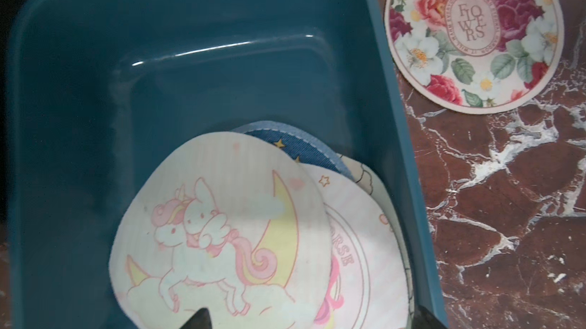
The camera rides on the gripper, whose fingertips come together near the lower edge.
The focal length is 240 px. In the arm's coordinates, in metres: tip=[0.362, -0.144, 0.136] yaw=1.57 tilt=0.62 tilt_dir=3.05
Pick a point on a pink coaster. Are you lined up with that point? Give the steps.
Pink coaster: at (362, 265)
Spot straight below the gripper: (303, 268)
Error right in the image: about 0.045 m
Error up in the image: about 0.003 m
Image right, in the arm's axes = (cos(yaw), sin(yaw)) = (cos(1.57), sin(1.57)) = (0.001, 1.000)
Image up, in the arm's axes = (-sin(yaw), cos(yaw)) = (-1.000, 0.001)
Move = error right * image right + error up * image up = 0.045 * (0.001, 1.000) + 0.003 * (-1.000, 0.001) = (-0.003, 0.045) m
New position = tip + move = (0.362, -0.144) + (-0.003, 0.045) = (0.359, -0.099) m
Length of the move = sqrt((-0.003)^2 + 0.045^2) = 0.045 m
Lined up (within 0.02 m)? 0.045 >= 0.02, so no
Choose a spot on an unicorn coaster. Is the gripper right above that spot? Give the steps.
Unicorn coaster: at (221, 235)
Spot straight below the gripper: (303, 268)
Error right in the image: about -0.064 m
Error up in the image: about 0.024 m
Image right, in the arm's axes = (cos(yaw), sin(yaw)) = (cos(1.57), sin(1.57)) = (0.001, 1.000)
Image up, in the arm's axes = (-sin(yaw), cos(yaw)) = (-1.000, 0.001)
Move = error right * image right + error up * image up = -0.064 * (0.001, 1.000) + 0.024 * (-1.000, 0.001) = (-0.024, -0.064) m
New position = tip + move = (0.362, -0.144) + (-0.024, -0.064) = (0.338, -0.208) m
Length of the move = sqrt((-0.024)^2 + (-0.064)^2) = 0.068 m
Lined up (within 0.02 m)? 0.068 >= 0.02, so no
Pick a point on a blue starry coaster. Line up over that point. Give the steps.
Blue starry coaster: at (303, 146)
Spot straight below the gripper: (303, 268)
Error right in the image: about 0.000 m
Error up in the image: about 0.093 m
Image right, in the arm's axes = (cos(yaw), sin(yaw)) = (cos(1.57), sin(1.57)) = (0.001, 1.000)
Image up, in the arm's axes = (-sin(yaw), cos(yaw)) = (-1.000, 0.001)
Move = error right * image right + error up * image up = 0.000 * (0.001, 1.000) + 0.093 * (-1.000, 0.001) = (-0.093, 0.000) m
New position = tip + move = (0.362, -0.144) + (-0.093, 0.000) = (0.269, -0.144) m
Length of the move = sqrt((-0.093)^2 + 0.000^2) = 0.093 m
Lined up before moving (within 0.02 m)? 0.093 >= 0.02, so no
